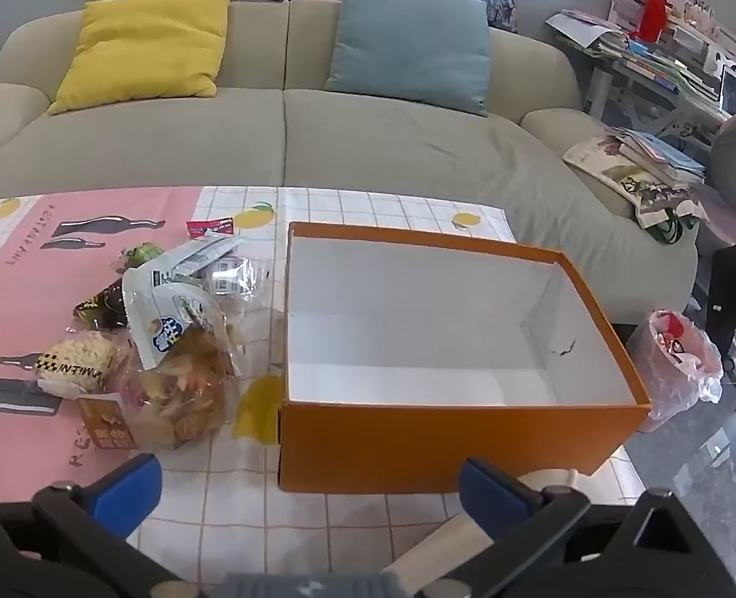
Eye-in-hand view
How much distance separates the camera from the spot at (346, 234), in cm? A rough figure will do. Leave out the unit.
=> 45
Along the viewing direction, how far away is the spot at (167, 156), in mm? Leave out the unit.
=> 787
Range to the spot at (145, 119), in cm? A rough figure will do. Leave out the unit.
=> 91
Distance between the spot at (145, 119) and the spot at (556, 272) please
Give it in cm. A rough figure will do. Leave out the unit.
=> 90
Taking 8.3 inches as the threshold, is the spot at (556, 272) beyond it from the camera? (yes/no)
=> Yes
